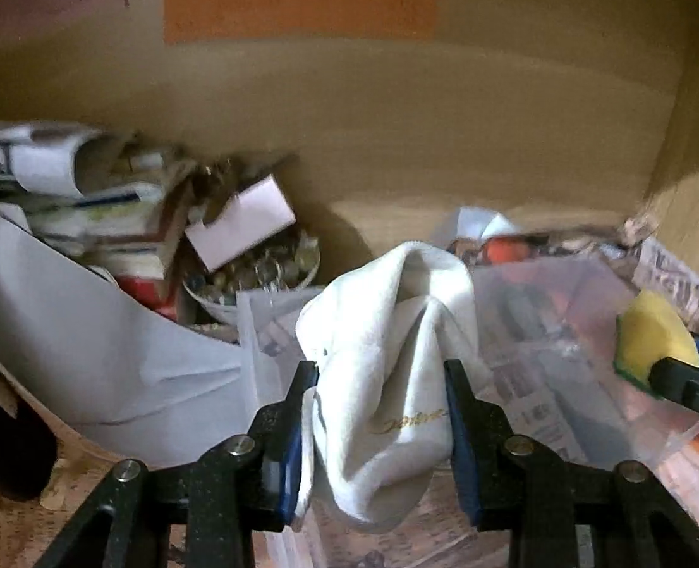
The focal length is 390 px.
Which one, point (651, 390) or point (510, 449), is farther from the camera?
point (651, 390)

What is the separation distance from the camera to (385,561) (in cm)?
16.0

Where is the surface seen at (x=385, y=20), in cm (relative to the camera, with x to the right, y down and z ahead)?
(2.3, -19.5, 24.0)

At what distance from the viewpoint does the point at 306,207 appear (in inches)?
13.09

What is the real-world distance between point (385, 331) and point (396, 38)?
244mm

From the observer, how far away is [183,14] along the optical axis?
8.30 inches

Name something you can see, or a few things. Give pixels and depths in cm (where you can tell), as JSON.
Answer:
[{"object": "clear plastic bin", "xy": [541, 308]}, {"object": "sponge", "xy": [651, 330], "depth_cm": 14.0}, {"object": "white cloth pouch", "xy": [389, 371], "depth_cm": 10.9}]

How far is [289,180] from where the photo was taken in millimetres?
314

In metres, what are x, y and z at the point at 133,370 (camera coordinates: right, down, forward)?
(-0.138, 0.055, 0.214)

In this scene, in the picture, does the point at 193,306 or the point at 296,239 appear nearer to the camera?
the point at 193,306

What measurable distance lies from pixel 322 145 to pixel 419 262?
206 mm

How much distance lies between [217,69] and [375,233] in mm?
204

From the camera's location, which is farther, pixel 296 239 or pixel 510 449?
pixel 296 239

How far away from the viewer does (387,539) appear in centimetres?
16.9

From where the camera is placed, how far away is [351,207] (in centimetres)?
34.1

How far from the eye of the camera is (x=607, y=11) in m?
0.23

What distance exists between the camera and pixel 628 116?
0.31 meters

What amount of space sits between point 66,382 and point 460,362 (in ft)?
0.69
